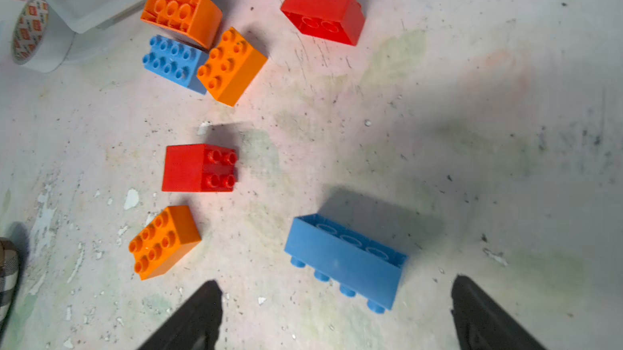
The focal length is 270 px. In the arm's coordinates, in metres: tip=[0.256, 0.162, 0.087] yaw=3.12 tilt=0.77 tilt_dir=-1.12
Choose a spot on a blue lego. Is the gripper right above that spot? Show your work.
Blue lego: at (345, 257)
Where the gripper would land: (366, 262)
Error right in the picture ≈ -0.011 m
Error up in the picture ≈ 0.001 m
Picture right, in the arm's axes = (cos(yaw), sin(yaw)) = (cos(3.12), sin(3.12)) = (-1.000, 0.022)
Picture up, in the arm's axes = (-sin(yaw), cos(yaw)) = (-0.022, -1.000)
Move = error right × picture right + error up × picture up = -0.011 × (-1.000, 0.022) + 0.001 × (-0.022, -1.000) = (0.011, -0.001) m
Goal = tip + move = (0.256, 0.162) + (0.011, -0.001) = (0.267, 0.161) m
Length of the move = √(0.011² + (-0.001)²) = 0.011 m
Lined up (within 0.02 m)? 0.011 < 0.02, so yes
